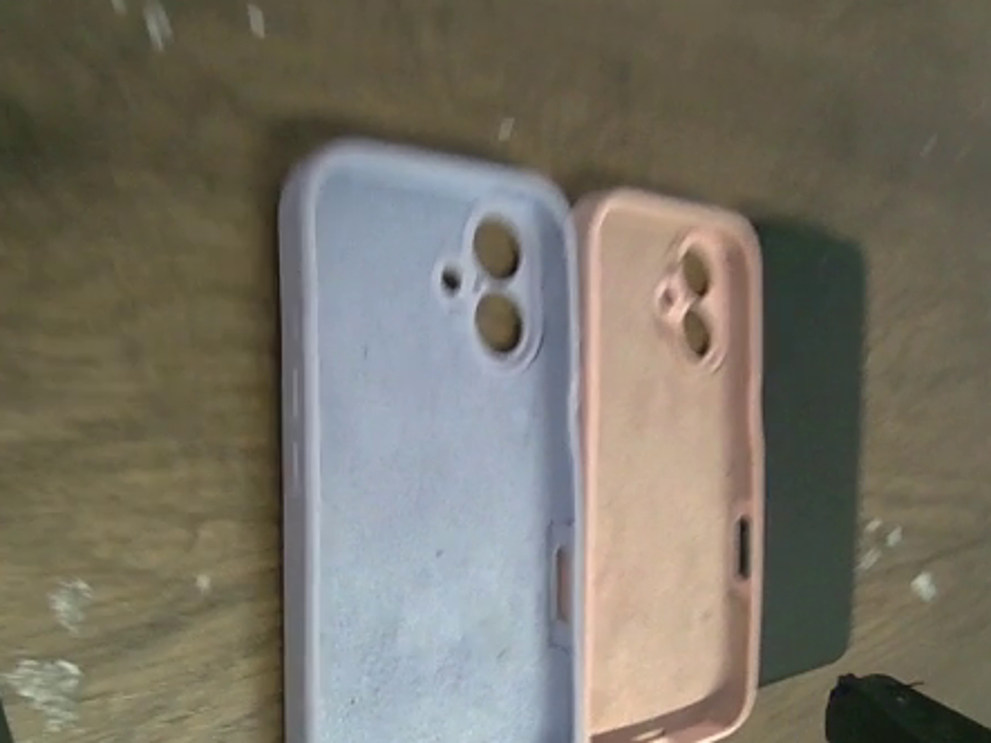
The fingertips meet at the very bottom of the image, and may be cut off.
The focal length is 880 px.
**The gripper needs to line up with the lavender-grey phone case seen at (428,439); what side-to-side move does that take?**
right by 0.4 cm

